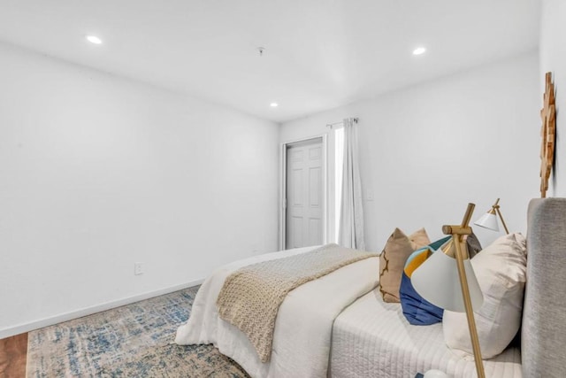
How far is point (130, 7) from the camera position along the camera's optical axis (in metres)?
1.84

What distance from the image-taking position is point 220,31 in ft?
6.88

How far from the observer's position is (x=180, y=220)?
11.0 ft

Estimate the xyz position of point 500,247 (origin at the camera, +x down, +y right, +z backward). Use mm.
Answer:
(239, 889, -1091)

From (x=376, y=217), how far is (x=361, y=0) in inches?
93.7

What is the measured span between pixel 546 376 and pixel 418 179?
2.59 metres

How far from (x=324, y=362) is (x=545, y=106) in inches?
73.7

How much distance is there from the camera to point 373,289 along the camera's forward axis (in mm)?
1657

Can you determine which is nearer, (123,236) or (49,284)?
(49,284)

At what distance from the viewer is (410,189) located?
311 cm

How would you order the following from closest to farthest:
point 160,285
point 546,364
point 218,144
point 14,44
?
1. point 546,364
2. point 14,44
3. point 160,285
4. point 218,144

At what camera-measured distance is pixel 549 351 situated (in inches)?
27.0

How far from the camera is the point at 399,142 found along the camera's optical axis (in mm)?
3207

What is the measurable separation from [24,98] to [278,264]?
2625 mm

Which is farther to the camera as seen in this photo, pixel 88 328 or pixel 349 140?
pixel 349 140

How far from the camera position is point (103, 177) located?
2758mm

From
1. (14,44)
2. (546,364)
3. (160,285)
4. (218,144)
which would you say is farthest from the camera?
(218,144)

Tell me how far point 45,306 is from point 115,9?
257cm

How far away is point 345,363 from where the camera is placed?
48.9 inches

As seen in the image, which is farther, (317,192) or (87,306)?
(317,192)

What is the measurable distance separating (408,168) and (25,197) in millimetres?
3825

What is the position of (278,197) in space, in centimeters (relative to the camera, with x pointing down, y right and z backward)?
(15, -8, -456)

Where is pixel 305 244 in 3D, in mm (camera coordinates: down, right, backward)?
(911, 369, -4355)
